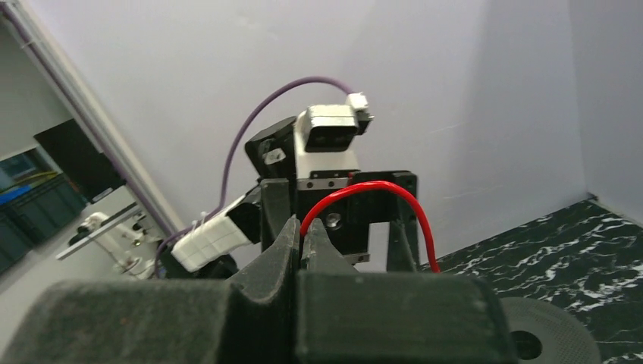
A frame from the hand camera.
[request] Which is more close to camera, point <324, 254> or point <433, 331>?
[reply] point <433, 331>
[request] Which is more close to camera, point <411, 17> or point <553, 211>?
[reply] point <411, 17>
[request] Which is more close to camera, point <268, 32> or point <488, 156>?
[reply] point <268, 32>
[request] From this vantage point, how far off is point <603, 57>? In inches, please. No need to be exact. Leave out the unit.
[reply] 27
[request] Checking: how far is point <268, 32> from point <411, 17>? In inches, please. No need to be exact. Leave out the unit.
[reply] 12
